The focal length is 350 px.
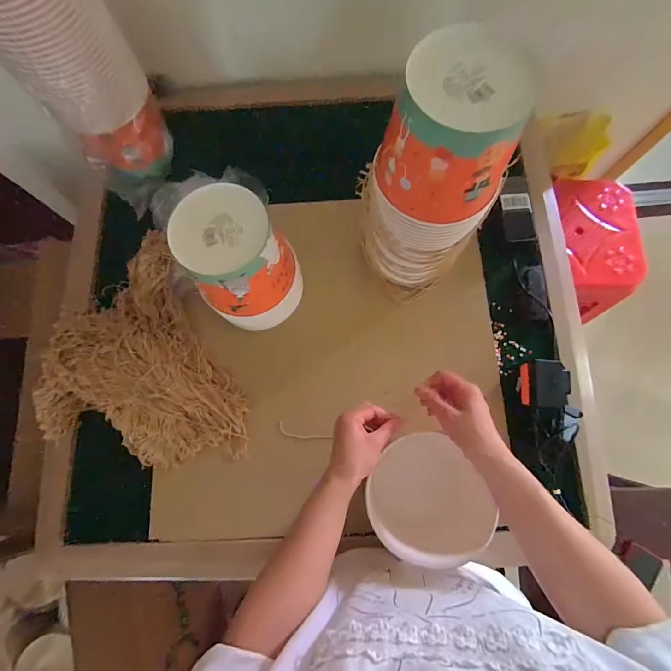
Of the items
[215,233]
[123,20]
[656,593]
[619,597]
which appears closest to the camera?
[619,597]

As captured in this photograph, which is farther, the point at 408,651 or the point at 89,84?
the point at 89,84

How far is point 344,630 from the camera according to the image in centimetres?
29.8

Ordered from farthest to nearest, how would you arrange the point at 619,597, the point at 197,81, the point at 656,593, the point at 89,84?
the point at 656,593, the point at 197,81, the point at 89,84, the point at 619,597

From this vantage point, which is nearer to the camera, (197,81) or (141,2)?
(141,2)

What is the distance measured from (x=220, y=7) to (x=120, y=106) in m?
0.294

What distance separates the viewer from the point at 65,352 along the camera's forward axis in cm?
58.1

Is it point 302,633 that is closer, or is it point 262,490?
point 302,633

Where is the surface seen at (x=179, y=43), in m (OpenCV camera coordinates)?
(-0.297, -0.554, 0.662)

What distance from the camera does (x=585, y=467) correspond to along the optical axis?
1.886ft

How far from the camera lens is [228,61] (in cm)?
71.6

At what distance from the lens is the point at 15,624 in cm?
82.1

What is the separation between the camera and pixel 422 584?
1.248 feet

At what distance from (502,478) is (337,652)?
0.231 meters

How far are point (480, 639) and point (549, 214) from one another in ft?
2.236

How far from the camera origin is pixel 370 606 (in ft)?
1.095

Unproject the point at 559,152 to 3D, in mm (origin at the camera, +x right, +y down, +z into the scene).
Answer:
(667, -546, 1040)

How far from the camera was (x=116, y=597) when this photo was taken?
68.8 centimetres

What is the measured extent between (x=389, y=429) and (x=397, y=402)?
0.551 ft

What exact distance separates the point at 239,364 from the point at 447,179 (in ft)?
1.447

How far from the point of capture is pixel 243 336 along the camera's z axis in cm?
64.3

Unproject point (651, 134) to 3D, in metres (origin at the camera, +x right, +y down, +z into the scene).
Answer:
(0.964, -0.612, 1.064)

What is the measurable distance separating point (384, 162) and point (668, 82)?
118.2 cm
